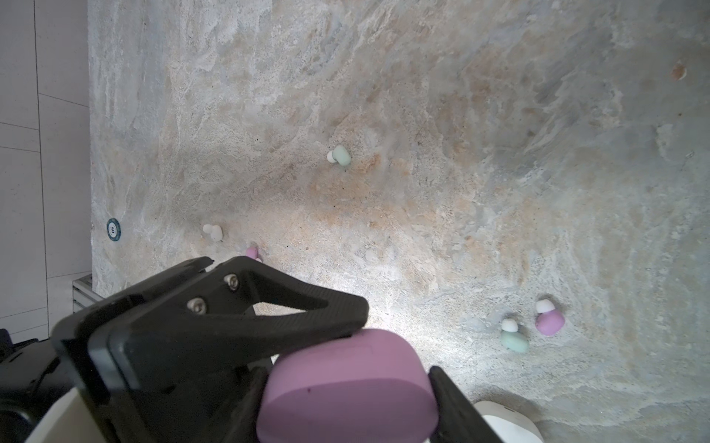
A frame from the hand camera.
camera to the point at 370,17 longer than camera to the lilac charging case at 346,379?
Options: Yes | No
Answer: Yes
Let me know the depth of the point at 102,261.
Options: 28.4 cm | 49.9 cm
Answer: 49.9 cm
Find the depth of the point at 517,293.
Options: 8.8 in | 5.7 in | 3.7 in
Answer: 8.8 in
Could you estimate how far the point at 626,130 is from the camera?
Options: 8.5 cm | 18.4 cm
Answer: 18.4 cm
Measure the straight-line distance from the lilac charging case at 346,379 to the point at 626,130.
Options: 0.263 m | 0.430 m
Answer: 0.263 m
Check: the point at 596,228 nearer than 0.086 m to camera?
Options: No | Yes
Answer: No
